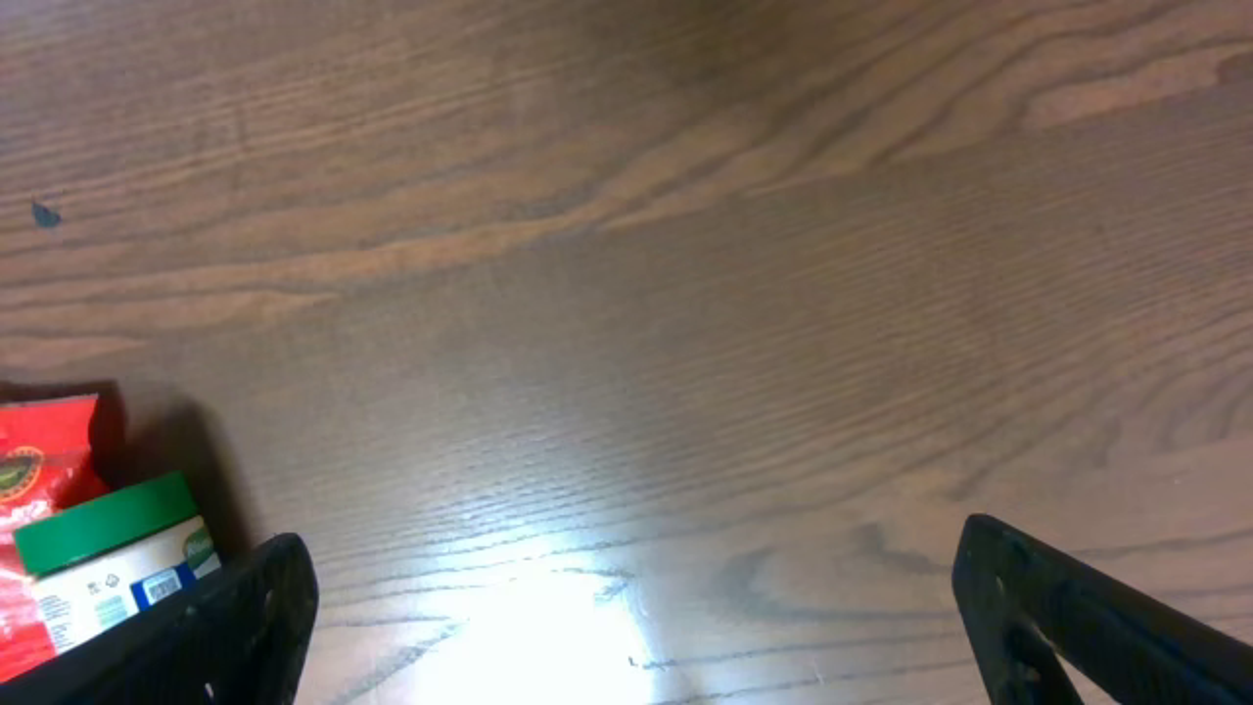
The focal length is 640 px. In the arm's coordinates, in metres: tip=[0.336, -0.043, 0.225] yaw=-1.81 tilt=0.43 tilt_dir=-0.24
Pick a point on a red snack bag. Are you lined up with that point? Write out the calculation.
Red snack bag: at (49, 480)
Where the gripper would land: (623, 419)
Gap right in the image ≈ -0.276 m
Gap up in the image ≈ -0.028 m
Image right, in the arm's axes = (cos(yaw), sin(yaw)) = (cos(-1.81), sin(-1.81)) = (-0.237, -0.972)
Image up, in the arm's axes = (-sin(yaw), cos(yaw)) = (0.972, -0.237)
Move = gap right · image right + gap up · image up = -0.276 · (-0.237, -0.972) + (-0.028) · (0.972, -0.237) = (0.038, 0.275) m
Target = tip + move = (0.336, -0.043) + (0.038, 0.275) = (0.374, 0.232) m
Length of the move = √(0.038² + 0.275²) = 0.278 m
Lined up (within 0.02 m)? 0.278 ≥ 0.02, so no
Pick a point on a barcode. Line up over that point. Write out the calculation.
Barcode: at (114, 606)
Where the gripper would land: (623, 419)
Gap right in the image ≈ -0.218 m
Gap up in the image ≈ -0.075 m
Image right, in the arm's axes = (cos(yaw), sin(yaw)) = (cos(-1.81), sin(-1.81)) = (-0.237, -0.972)
Image up, in the arm's axes = (-sin(yaw), cos(yaw)) = (0.972, -0.237)
Move = gap right · image right + gap up · image up = -0.218 · (-0.237, -0.972) + (-0.075) · (0.972, -0.237) = (-0.021, 0.230) m
Target = tip + move = (0.336, -0.043) + (-0.021, 0.230) = (0.315, 0.187) m
Length of the move = √((-0.021)² + 0.230²) = 0.231 m
Lined up to begin with (within 0.02 m)? 0.231 ≥ 0.02, so no
